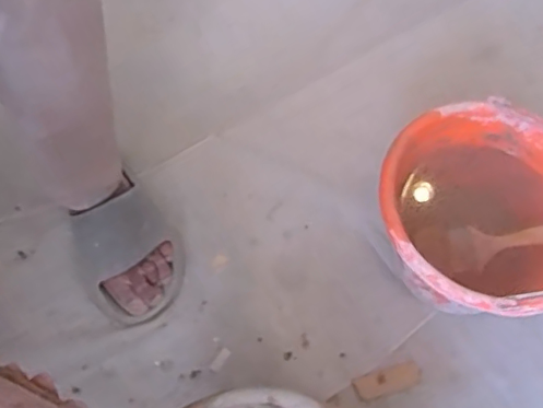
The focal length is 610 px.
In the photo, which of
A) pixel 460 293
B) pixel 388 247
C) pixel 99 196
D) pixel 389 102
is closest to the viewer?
pixel 460 293

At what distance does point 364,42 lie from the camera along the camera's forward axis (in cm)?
93.1

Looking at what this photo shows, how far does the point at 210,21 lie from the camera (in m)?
0.95

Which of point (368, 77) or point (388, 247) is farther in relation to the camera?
point (368, 77)

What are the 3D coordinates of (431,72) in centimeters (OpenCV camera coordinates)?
(23.5, -19.3, 89.4)

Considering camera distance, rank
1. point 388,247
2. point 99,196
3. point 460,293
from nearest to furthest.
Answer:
1. point 460,293
2. point 99,196
3. point 388,247

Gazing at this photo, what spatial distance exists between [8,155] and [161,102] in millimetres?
218

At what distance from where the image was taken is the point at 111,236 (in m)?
0.71

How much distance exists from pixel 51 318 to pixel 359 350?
0.37 meters

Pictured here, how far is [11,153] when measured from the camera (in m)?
0.82

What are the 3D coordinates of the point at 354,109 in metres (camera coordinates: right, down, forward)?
(0.117, -0.133, 0.860)

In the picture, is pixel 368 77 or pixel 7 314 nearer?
pixel 7 314

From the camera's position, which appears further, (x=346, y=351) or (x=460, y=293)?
(x=346, y=351)

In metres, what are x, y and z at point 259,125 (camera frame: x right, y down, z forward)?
(-0.017, -0.110, 0.855)

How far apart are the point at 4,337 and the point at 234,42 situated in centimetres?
52.1

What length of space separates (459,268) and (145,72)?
52.2 centimetres

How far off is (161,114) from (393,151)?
1.185 ft

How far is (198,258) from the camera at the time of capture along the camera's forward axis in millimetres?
768

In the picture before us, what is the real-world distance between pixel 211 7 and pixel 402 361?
614 millimetres

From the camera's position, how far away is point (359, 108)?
0.86m

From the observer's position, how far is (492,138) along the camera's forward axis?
0.72 m

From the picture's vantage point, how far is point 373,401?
2.256 ft

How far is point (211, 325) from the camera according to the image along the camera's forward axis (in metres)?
0.73
